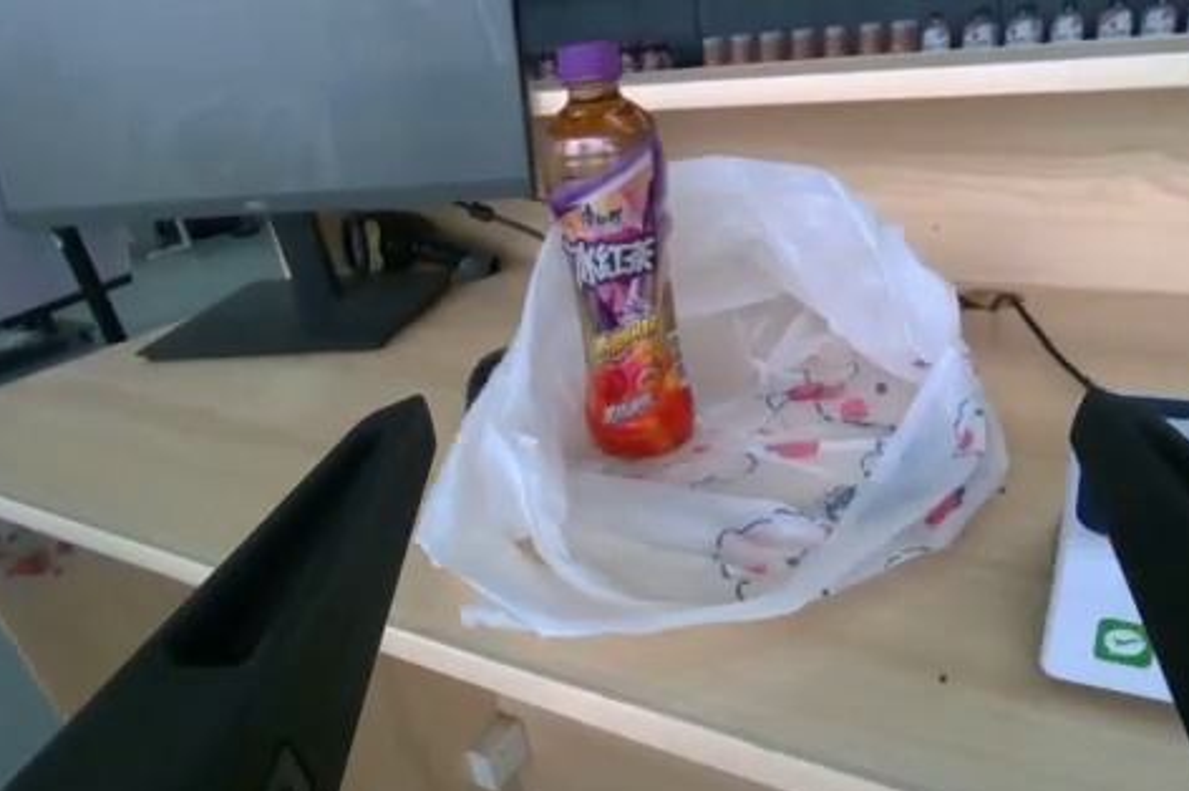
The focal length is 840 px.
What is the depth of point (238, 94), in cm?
70.4
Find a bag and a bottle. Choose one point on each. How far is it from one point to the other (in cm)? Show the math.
Bag: at (835, 474), depth ≈ 45.4 cm
Bottle: at (605, 159), depth ≈ 41.3 cm
Offset in the image plane ≈ 19.8 cm
Depth offset = 45.4 - 41.3 = 4.1 cm
Total distance = √(offset in the image plane² + depth offset²) = √(19.8² + 4.1²) = 20.2 cm
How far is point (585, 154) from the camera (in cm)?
41.5
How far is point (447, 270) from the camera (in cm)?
83.2
